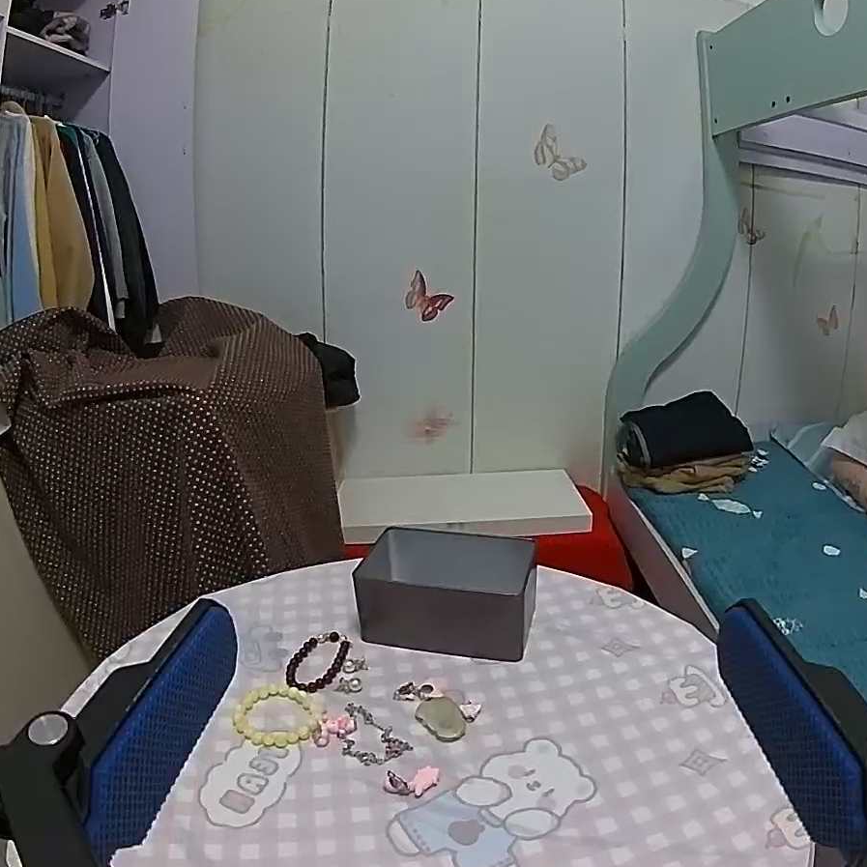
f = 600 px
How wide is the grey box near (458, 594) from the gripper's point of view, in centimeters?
14.7
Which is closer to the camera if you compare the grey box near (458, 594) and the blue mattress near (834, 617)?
grey box
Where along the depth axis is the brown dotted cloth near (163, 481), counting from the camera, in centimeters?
82.9
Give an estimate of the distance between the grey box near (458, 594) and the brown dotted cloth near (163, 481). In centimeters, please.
60.1
